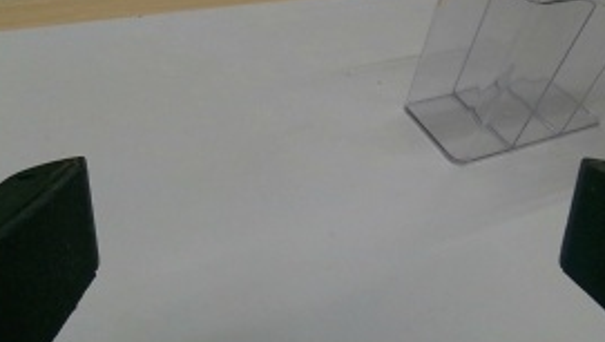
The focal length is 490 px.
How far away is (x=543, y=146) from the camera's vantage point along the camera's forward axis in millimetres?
304

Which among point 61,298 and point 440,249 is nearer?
point 61,298

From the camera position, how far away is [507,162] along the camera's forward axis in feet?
0.951

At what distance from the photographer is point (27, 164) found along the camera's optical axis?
248mm

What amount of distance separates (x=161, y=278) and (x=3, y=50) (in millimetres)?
213

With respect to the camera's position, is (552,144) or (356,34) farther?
(356,34)

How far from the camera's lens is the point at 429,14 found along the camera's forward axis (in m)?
0.411

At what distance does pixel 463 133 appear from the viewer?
0.908 ft

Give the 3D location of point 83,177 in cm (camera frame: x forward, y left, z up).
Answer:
(8.6, 3.9, -0.1)

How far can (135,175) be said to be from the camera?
25.1 cm

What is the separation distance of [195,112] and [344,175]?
98 millimetres

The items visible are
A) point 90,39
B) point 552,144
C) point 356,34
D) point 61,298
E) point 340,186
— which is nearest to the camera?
point 61,298

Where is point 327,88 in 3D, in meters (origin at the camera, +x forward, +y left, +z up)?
(0.323, -0.016, 0.055)

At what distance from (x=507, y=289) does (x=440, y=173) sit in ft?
0.249

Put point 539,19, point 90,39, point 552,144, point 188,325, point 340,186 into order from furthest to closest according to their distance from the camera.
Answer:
point 90,39 > point 552,144 > point 340,186 > point 539,19 > point 188,325

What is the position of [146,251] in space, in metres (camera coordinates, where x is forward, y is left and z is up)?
(0.220, 0.071, -0.037)

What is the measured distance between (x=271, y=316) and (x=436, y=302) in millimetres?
74

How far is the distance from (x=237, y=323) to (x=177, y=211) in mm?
67

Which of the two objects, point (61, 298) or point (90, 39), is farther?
point (90, 39)

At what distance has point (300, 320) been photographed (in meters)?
0.205

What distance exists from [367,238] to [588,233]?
168 millimetres

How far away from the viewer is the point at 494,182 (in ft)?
0.905

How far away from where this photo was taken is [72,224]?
8.3cm
